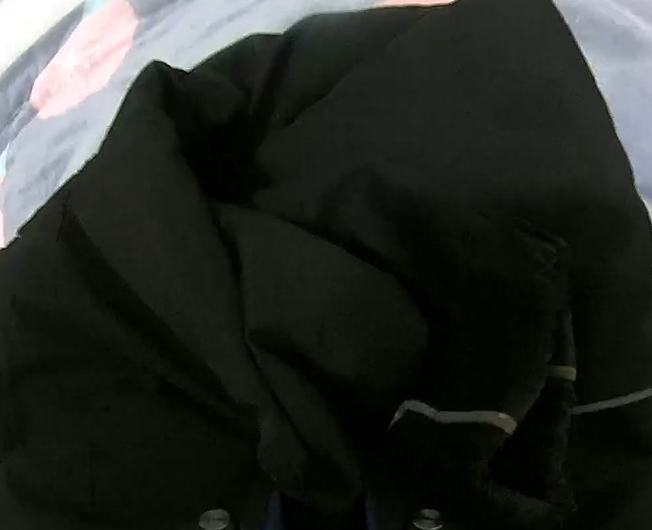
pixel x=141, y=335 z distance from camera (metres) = 0.121
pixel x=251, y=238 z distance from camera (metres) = 0.120
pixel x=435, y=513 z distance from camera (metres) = 0.075
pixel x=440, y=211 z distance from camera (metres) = 0.108
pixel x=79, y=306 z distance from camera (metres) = 0.127
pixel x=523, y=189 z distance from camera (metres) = 0.100
